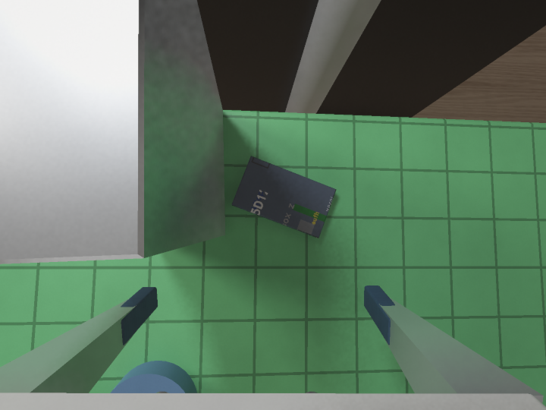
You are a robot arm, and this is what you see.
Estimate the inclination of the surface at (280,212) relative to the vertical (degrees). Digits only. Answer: 90
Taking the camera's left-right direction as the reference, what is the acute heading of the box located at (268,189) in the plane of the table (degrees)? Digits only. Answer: 21
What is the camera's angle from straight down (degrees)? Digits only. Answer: 6
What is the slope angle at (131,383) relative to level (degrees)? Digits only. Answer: 0
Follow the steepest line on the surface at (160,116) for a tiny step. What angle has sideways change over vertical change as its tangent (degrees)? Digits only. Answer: 0
